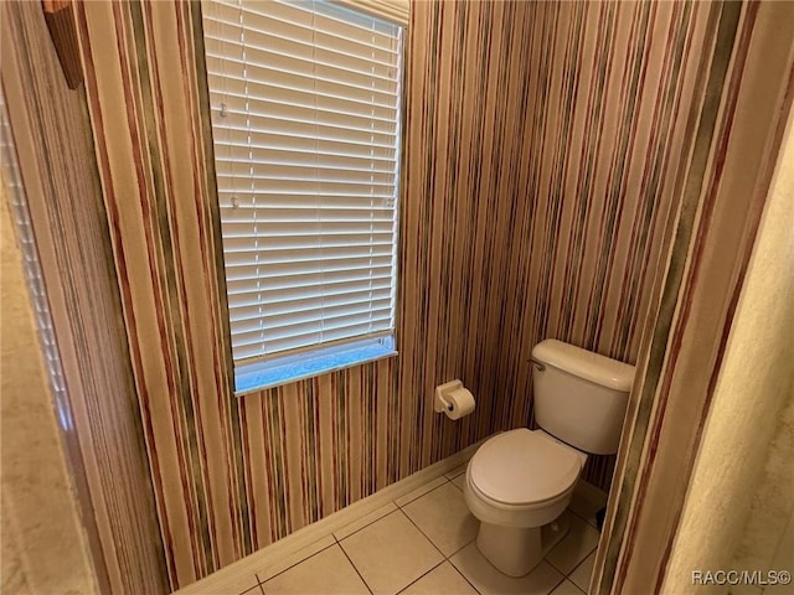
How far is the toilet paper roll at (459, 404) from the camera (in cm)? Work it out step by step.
Edge pixels: (460, 388), (460, 418)
True size ~ 14.1 cm
Size in pixels = 418 - 388 = 30 px
Focal length ~ 380 px
Distance = focal length * true size / size in pixels = 380 * 14.1 / 30 = 178.6 cm
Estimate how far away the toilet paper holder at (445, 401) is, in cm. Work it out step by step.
Edge pixels: (451, 380), (451, 410)
True size ~ 14.3 cm
Size in pixels = 410 - 380 = 30 px
Distance = focal length * true size / size in pixels = 380 * 14.3 / 30 = 181.1 cm
